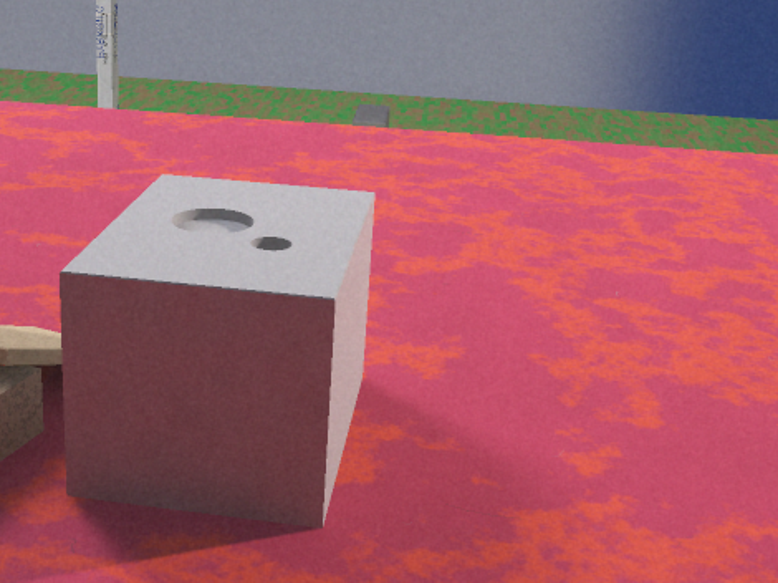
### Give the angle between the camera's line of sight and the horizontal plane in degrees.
21

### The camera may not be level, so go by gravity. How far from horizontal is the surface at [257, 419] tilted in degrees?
90

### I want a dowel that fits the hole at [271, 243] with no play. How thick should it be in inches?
0.6

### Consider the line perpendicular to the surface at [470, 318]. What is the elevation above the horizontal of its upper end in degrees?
90

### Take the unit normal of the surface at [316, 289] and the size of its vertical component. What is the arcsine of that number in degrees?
89

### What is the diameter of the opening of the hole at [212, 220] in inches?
1.1

